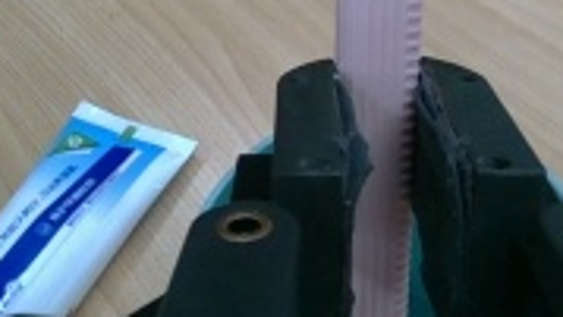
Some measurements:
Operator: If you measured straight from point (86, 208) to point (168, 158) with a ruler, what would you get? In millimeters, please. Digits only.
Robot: 37
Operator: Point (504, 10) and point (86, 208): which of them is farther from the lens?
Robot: point (504, 10)
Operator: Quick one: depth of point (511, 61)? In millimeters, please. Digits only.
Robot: 290
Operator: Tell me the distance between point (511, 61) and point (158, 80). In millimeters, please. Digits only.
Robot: 157
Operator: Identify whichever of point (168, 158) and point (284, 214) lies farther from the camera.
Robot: point (168, 158)
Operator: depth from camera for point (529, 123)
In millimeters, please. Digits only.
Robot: 272
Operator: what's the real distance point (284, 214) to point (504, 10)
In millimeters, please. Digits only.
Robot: 266
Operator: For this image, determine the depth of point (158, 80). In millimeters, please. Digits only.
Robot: 311
